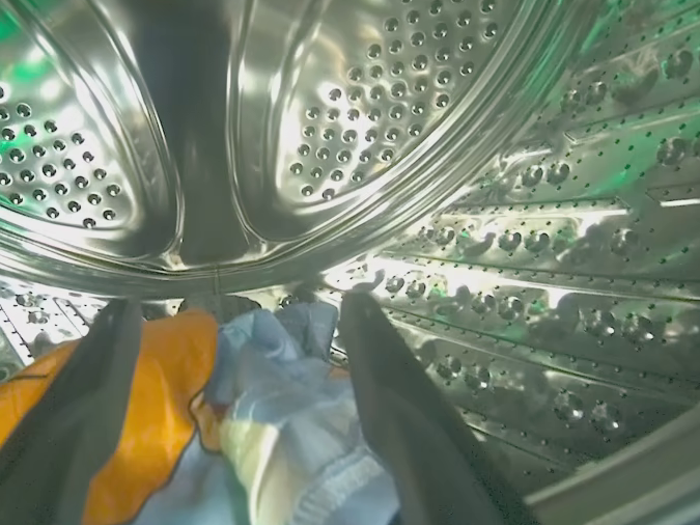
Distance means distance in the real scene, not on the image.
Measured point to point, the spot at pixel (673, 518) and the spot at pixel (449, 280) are 20 centimetres apart.
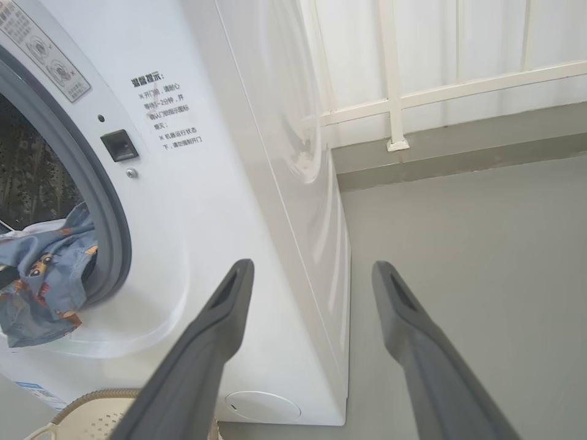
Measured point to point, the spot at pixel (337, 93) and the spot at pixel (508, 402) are 82 centimetres apart.
